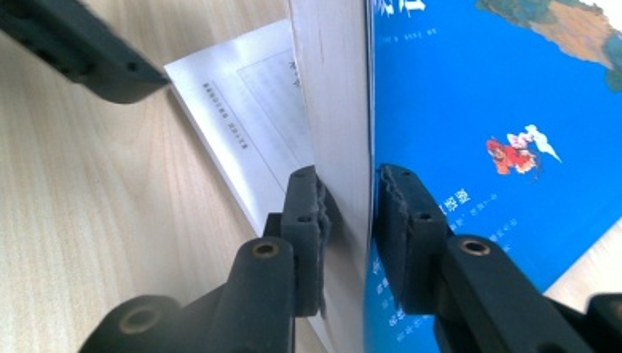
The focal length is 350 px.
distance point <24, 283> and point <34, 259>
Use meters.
0.009
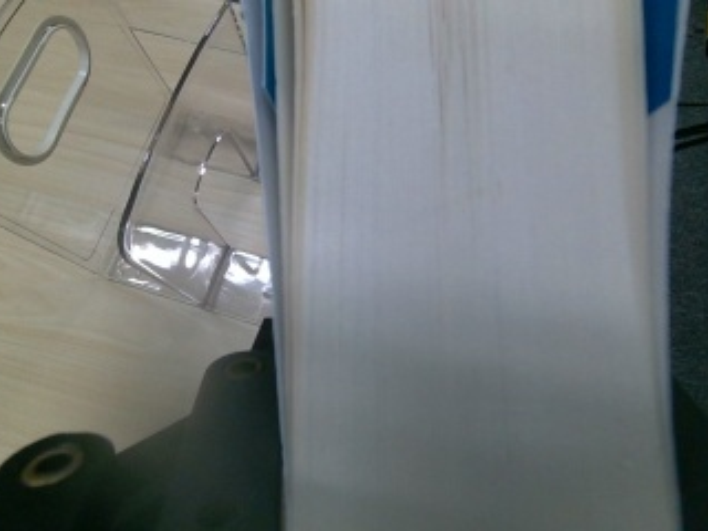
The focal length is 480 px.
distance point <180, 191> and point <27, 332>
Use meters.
0.141
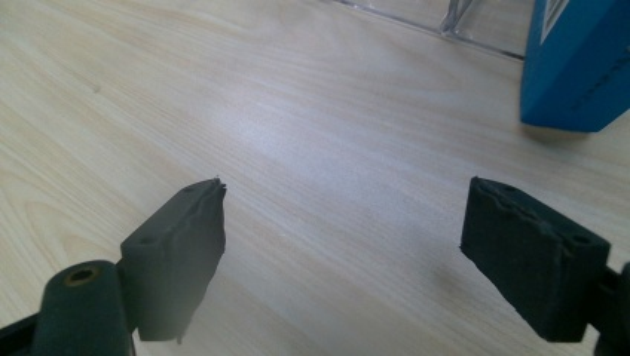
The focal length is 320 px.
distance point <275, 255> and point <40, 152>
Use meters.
0.178
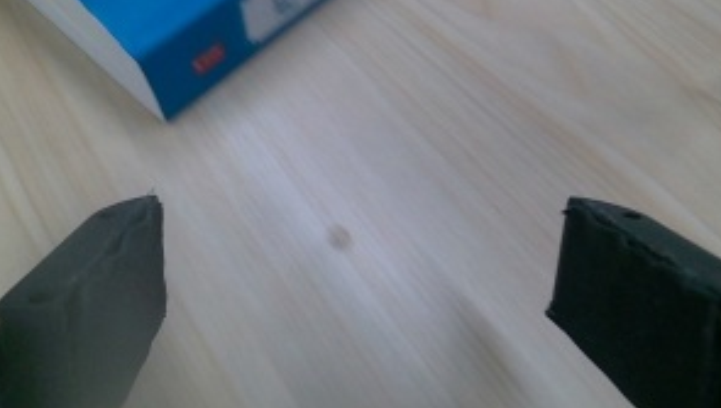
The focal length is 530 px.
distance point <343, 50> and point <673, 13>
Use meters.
0.111
